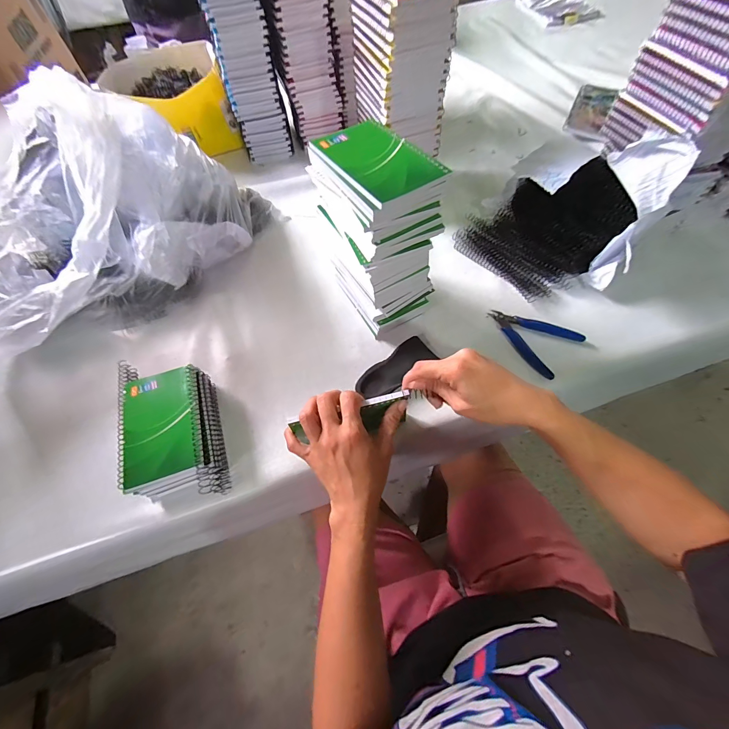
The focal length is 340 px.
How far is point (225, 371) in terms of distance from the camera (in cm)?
46.9

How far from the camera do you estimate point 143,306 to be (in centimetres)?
49.4

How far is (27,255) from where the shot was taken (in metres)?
0.478

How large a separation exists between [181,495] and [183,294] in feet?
0.976

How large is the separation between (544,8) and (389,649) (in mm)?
1469

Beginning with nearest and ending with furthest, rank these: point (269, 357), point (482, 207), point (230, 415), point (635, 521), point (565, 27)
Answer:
point (635, 521)
point (230, 415)
point (269, 357)
point (482, 207)
point (565, 27)

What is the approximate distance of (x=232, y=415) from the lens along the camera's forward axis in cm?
43.5

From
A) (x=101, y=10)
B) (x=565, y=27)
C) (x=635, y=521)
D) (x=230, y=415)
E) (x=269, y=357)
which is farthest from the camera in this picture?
(x=101, y=10)

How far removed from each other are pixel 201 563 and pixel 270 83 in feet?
3.981

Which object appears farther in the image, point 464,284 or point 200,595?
point 200,595

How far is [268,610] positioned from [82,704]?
45.4 cm

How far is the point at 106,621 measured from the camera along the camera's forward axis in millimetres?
951

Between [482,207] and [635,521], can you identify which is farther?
[482,207]

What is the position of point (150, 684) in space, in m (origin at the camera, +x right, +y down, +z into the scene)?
(-0.557, 0.828, 0.876)

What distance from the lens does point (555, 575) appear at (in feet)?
1.405

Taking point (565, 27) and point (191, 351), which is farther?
point (565, 27)

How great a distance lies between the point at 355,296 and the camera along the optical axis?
50.3 centimetres

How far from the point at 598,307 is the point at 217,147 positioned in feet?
2.537

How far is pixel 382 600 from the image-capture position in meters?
0.439

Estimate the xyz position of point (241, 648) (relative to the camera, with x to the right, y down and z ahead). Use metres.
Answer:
(-0.333, 0.767, 0.915)

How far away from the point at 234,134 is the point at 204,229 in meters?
0.340

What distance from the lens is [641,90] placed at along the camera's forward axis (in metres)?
0.425

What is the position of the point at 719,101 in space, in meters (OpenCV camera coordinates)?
(0.371, -0.276, 0.354)
